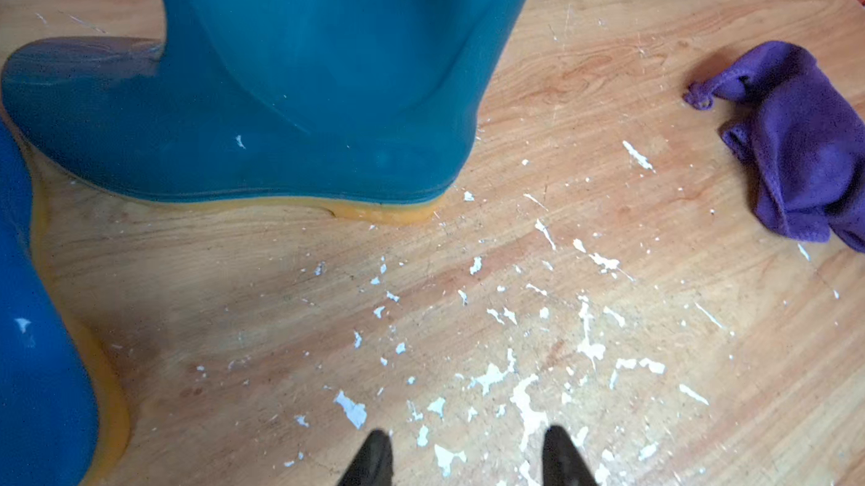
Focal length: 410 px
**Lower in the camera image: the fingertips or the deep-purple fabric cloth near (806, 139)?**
The fingertips.

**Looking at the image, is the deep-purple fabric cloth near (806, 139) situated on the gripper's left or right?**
Right.

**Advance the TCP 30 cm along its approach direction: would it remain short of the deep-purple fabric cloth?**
No

